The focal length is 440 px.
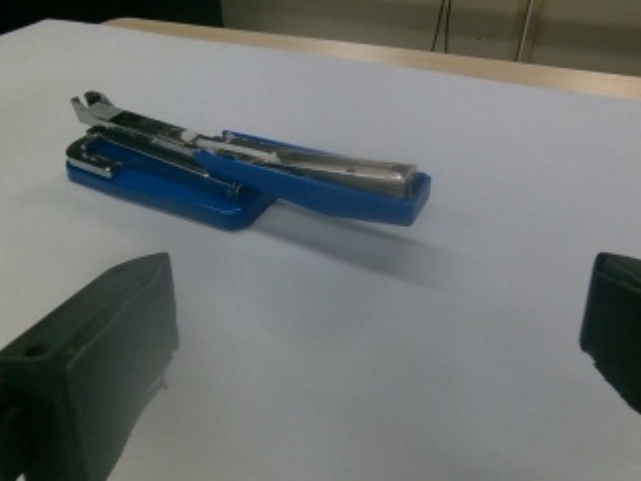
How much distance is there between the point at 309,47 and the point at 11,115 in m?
0.286

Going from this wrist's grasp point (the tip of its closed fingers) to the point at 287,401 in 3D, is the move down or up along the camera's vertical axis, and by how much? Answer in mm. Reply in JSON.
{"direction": "down", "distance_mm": 49}

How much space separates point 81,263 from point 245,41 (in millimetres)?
375

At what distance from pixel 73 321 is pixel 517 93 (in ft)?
1.070

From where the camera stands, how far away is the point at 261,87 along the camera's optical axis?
0.348 m

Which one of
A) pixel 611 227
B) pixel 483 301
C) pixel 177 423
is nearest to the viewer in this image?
pixel 177 423

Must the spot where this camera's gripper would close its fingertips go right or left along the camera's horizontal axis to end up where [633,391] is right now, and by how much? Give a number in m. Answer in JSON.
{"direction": "right", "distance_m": 0.044}

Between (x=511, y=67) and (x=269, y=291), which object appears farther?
(x=511, y=67)

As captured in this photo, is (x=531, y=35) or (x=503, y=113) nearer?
(x=503, y=113)

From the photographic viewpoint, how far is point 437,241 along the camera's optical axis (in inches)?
7.95

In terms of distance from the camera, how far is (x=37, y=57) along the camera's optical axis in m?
0.439

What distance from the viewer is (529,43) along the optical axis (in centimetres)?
126.2

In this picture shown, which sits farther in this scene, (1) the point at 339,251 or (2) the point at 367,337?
(1) the point at 339,251

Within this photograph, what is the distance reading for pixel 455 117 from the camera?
0.949ft

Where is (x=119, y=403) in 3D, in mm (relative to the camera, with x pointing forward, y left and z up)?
(70, 32, -26)

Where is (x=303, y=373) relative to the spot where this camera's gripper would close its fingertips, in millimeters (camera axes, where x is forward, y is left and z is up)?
(46, 19, -42)

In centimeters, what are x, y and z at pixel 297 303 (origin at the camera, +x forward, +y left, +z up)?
(18.2, 0.9, -2.6)

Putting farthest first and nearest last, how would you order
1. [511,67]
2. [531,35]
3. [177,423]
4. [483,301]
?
[531,35] → [511,67] → [483,301] → [177,423]

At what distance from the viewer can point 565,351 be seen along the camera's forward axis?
154 millimetres

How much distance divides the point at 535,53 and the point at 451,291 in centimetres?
137.1

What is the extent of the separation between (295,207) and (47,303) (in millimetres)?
120

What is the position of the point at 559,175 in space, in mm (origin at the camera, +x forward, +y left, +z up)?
(233, -131, 36)

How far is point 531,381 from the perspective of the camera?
0.483ft

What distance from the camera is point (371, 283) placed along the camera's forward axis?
186mm

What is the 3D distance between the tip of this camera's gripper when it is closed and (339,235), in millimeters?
98

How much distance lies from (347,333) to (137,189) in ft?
0.470

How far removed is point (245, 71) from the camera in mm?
374
